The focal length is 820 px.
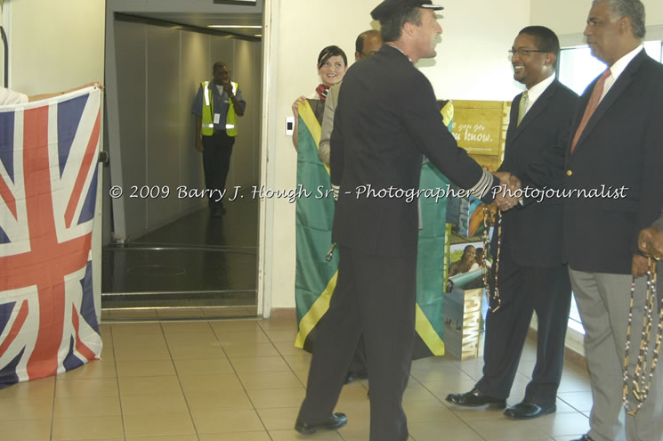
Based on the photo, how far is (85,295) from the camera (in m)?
4.68

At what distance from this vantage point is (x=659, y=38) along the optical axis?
407 cm

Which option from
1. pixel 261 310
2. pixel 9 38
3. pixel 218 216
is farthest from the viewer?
pixel 218 216

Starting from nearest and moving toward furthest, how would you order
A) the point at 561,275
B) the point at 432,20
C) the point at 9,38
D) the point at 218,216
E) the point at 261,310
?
the point at 432,20 → the point at 561,275 → the point at 9,38 → the point at 261,310 → the point at 218,216

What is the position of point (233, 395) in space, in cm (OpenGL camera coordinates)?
(-50, -90, -429)

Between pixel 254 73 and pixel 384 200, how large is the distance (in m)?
11.8

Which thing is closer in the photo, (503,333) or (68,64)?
(503,333)

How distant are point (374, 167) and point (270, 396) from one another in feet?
5.29

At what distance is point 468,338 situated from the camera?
16.4ft

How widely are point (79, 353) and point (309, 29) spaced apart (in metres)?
2.64

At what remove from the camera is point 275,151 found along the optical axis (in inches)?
230

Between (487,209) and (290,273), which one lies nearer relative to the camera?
(487,209)

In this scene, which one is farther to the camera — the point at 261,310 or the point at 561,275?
the point at 261,310

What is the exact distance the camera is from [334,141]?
12.1 ft

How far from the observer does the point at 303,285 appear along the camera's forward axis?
5030 millimetres

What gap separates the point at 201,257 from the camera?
838 centimetres

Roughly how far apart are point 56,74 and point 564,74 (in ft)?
10.5

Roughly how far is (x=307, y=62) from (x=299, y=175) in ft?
3.74

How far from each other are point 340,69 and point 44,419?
8.00 feet

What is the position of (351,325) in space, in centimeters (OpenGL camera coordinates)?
(8, -45, -352)

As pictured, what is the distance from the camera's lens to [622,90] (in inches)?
129

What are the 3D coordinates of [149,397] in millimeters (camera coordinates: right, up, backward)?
(-913, -891, -4228)

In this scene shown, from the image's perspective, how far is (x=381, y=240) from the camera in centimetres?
321
